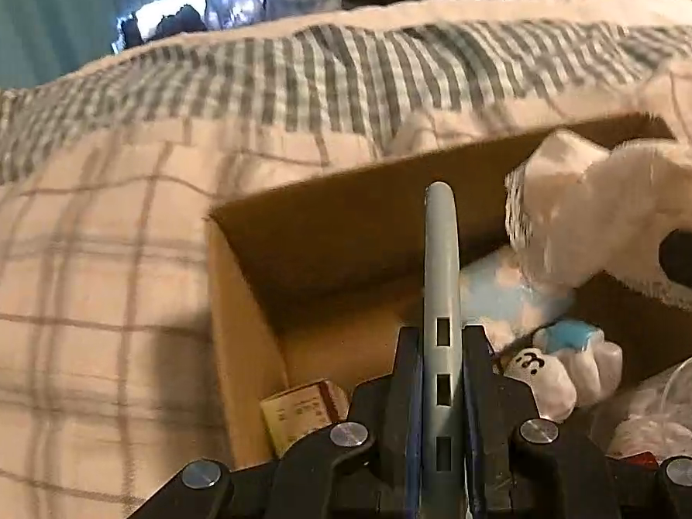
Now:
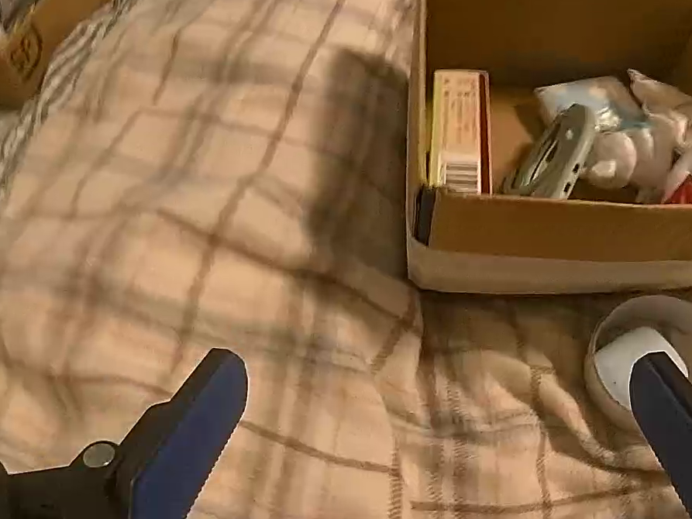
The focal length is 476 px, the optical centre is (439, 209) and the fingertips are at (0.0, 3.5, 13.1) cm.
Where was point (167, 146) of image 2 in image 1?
out of view
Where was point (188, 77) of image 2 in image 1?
[11, 413]
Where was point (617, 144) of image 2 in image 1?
[548, 385]
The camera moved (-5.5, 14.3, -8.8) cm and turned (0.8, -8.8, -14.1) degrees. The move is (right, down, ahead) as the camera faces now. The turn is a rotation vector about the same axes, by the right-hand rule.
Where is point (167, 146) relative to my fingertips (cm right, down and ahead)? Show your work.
Match in image 1: out of view, so can't triangulate
Depth by eye ≈ 24.3 cm
Right of the camera ≈ -15.8 cm
Down from the camera ≈ -3.7 cm
From the fingertips = (right, down, depth) − fingertips = (-15.8, -3.7, 24.3) − (0.0, 3.5, 13.1) = (-15.8, -7.2, 11.2) cm
If I closed now, would that point be between the fingertips? no
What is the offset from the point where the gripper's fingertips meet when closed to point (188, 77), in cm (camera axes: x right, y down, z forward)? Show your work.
Match in image 1: (11, 413)
Lens distortion: too large to triangulate
Depth by eye ≈ 27.5 cm
Right of the camera ≈ -16.6 cm
Down from the camera ≈ -8.7 cm
From the fingertips = (right, down, depth) − fingertips = (-16.6, -8.7, 27.5) − (0.0, 3.5, 13.1) = (-16.6, -12.2, 14.4) cm
If I closed now, would that point be between the fingertips? no
